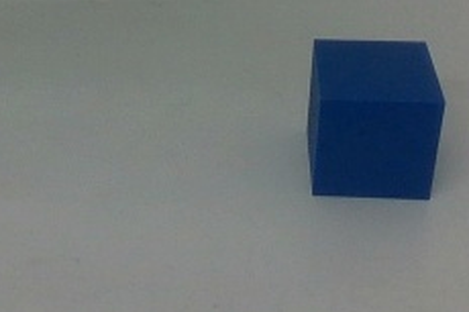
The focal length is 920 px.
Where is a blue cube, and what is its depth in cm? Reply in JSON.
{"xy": [374, 84], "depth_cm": 37.1}
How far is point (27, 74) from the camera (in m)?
0.487
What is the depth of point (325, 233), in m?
0.381
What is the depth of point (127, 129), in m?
0.444
